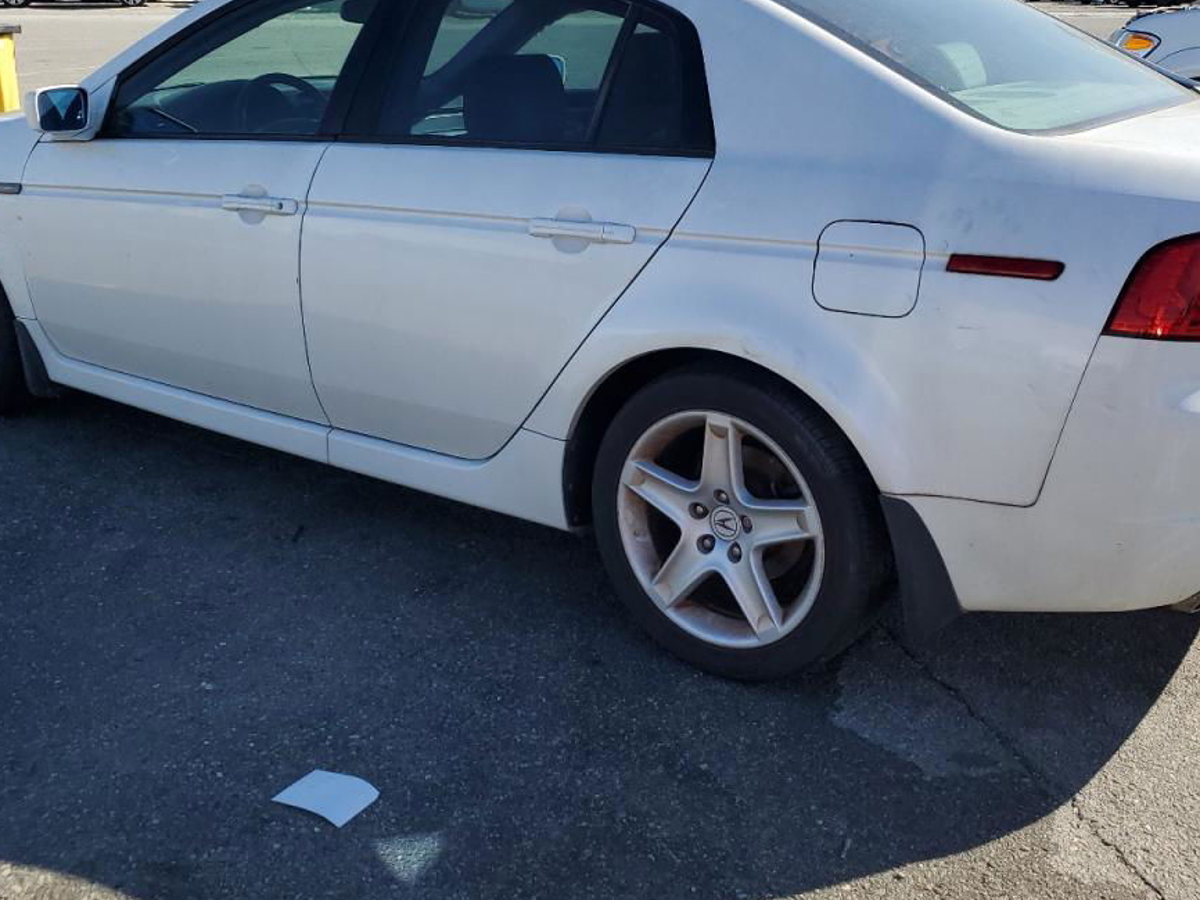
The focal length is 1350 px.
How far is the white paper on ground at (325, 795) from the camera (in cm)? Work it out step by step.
Edge pixels: (272, 799), (379, 793)
Real span ≈ 21.3 cm
Span in the image = √((379 − 272)² + (799 − 793)²) = 107 px
Distance from the camera = focal length × real span / span in the image = 1350 × 21.3 / 107 = 268.7 cm
